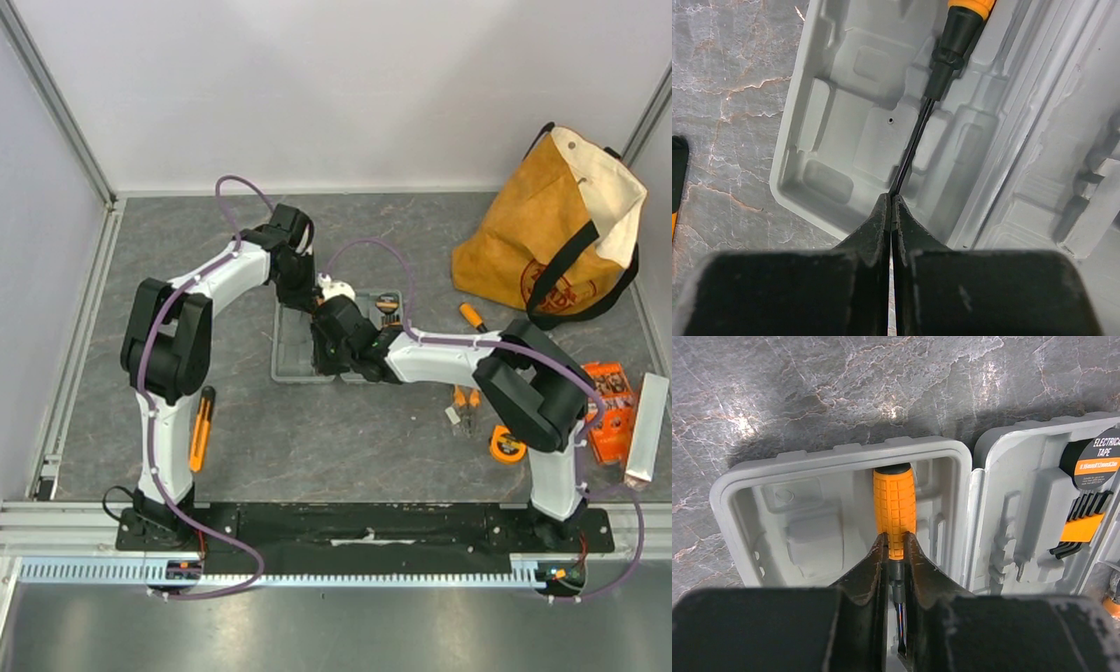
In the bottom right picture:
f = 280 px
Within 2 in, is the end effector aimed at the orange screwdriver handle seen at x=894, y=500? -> Yes
